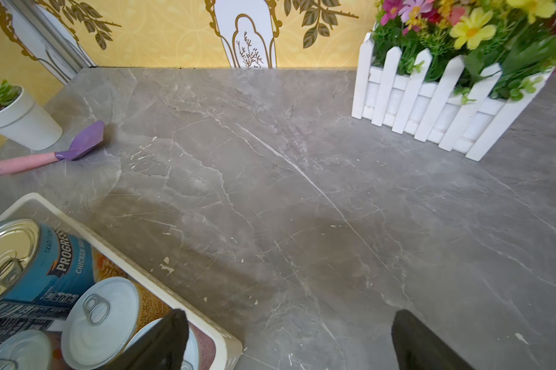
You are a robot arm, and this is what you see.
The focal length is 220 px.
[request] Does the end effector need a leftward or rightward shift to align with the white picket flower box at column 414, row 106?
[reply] Looks like right.
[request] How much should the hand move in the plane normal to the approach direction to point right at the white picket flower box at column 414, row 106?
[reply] It's 0.186 m right and 0.054 m up.
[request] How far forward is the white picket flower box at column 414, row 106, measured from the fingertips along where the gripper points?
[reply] 0.283 m forward.
